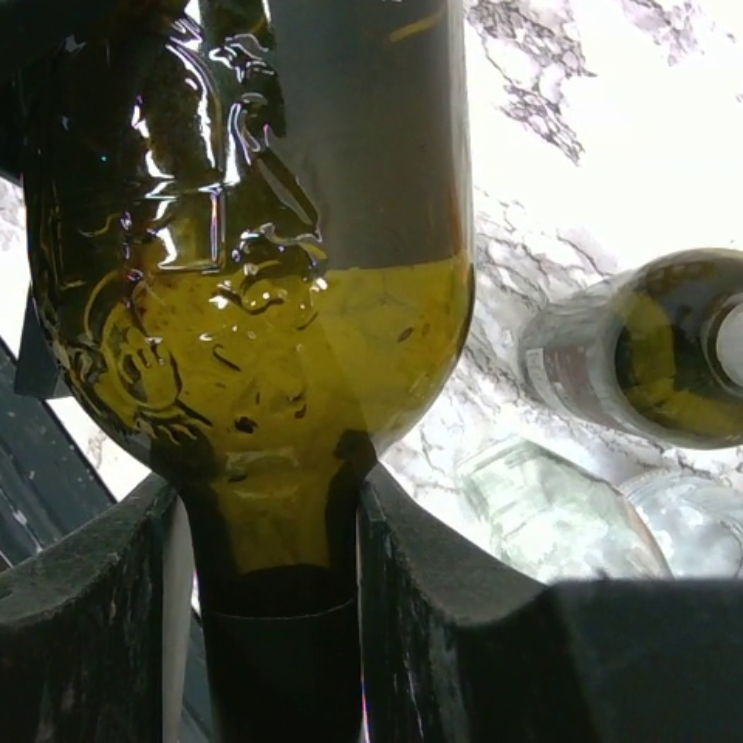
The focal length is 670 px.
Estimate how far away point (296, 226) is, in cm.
9.6
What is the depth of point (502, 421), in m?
0.43
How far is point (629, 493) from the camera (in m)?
0.41
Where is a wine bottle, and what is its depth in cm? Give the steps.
Pixel: (691, 349)
Opposite edges: (736, 251), (736, 445)
Size in the image = 445 - 251 = 194 px
Real size ~ 6.6 cm
Distance from the camera = focal length * real size / size in the image = 670 * 6.6 / 194 = 22.8 cm
